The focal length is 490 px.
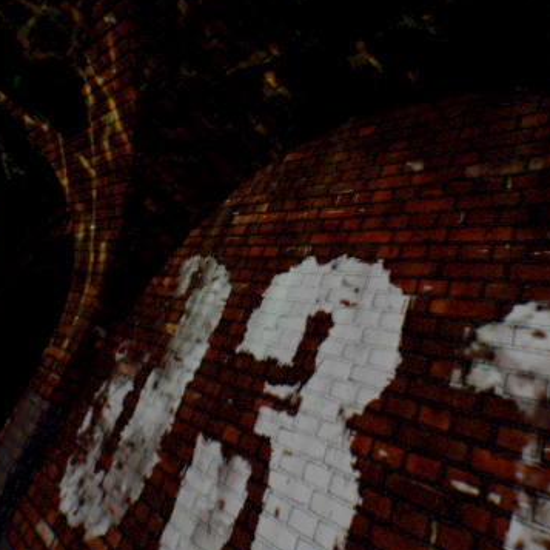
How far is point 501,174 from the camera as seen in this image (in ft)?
7.57

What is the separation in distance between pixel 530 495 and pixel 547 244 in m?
0.92

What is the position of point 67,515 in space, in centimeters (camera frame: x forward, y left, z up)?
(347, 135, -152)

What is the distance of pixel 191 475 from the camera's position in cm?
283

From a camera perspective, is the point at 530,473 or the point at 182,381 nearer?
the point at 530,473

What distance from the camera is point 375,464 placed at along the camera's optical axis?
2123 millimetres

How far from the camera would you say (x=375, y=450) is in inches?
84.5

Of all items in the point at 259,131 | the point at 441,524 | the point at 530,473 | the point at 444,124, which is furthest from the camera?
the point at 259,131

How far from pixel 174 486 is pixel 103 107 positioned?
2.71 metres

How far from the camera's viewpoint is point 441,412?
2.02 metres

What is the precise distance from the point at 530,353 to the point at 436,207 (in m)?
0.89

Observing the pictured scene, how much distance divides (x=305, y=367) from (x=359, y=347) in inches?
13.0

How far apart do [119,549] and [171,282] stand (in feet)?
5.86

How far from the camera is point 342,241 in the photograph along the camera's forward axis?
286 centimetres

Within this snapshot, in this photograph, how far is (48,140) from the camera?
4834mm

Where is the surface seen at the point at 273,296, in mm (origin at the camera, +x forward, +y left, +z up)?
(3059, 9, -109)

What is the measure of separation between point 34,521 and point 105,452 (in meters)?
0.76

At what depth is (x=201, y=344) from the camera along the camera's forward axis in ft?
11.0

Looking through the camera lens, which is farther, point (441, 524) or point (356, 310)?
point (356, 310)

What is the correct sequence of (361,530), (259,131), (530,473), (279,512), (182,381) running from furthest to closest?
(259,131) > (182,381) > (279,512) > (361,530) > (530,473)

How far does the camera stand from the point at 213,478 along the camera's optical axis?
271 cm

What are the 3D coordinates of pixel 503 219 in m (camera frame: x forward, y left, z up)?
(2.20, -1.02, 0.26)

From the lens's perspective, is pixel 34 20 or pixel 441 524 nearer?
pixel 441 524
